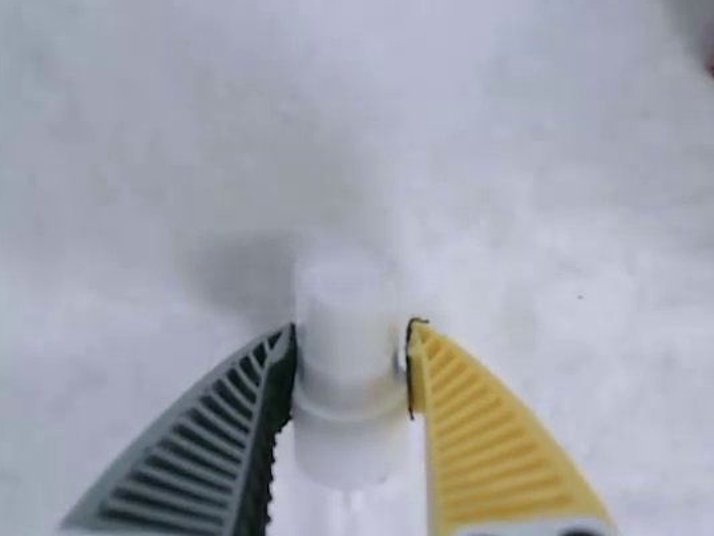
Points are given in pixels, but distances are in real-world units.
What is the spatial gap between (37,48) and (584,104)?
13.7 centimetres

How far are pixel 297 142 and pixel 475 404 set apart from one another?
82 millimetres

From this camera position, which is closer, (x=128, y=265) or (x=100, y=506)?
(x=100, y=506)

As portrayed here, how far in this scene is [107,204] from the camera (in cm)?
15.9

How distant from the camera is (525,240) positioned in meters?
0.159

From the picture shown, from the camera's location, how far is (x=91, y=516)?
0.083 m

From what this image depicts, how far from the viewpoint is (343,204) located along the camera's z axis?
15.8cm

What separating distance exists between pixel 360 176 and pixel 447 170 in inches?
0.89

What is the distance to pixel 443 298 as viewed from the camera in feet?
0.538

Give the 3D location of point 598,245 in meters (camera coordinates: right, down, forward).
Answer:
(0.064, -0.006, 0.159)

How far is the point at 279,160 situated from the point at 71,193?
5.5cm

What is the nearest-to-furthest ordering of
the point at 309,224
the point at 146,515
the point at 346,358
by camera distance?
the point at 146,515 → the point at 346,358 → the point at 309,224

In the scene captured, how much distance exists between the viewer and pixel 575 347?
0.548 ft

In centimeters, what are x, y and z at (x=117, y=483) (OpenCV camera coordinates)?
(-3.4, 3.1, 8.8)

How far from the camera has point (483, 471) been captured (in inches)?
3.62

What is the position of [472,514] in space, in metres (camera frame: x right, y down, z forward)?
(0.016, 0.035, 0.086)

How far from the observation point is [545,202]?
15.7 cm

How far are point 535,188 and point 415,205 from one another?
31 mm

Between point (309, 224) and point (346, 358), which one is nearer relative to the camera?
point (346, 358)

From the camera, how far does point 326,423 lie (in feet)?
0.397

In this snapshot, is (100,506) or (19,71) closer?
(100,506)

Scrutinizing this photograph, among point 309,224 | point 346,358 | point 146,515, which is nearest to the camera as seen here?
point 146,515

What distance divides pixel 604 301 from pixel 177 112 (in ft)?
0.404
